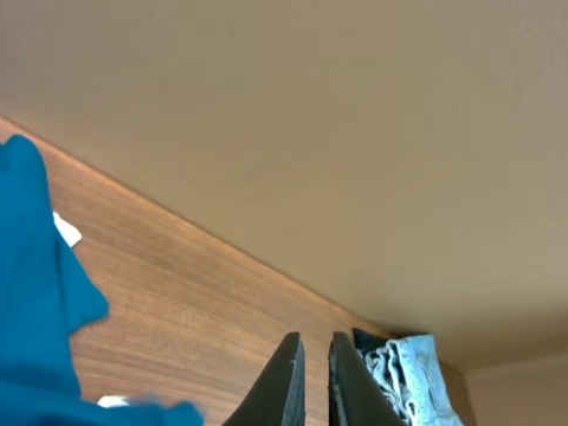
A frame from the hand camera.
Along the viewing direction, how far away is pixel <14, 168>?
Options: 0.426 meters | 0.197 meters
0.426 meters
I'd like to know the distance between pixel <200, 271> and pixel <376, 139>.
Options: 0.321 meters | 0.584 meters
0.321 meters
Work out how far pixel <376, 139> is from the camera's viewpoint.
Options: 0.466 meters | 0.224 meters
0.466 meters
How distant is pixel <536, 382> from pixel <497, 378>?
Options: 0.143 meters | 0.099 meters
0.099 meters
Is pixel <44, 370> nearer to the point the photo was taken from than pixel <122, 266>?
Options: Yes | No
Yes
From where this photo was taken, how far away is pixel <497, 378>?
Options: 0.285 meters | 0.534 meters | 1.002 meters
1.002 meters
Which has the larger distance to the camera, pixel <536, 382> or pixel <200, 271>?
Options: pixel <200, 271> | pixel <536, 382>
pixel <536, 382>
